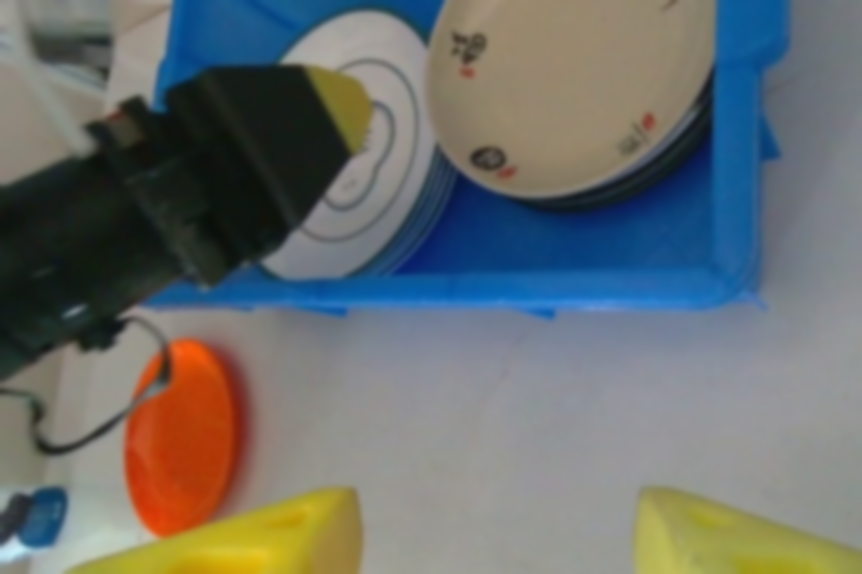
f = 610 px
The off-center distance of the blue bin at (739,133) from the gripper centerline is 7.3 centimeters to the right.
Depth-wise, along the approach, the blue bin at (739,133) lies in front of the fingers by 11.6 centimeters.
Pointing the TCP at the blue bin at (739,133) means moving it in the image up.
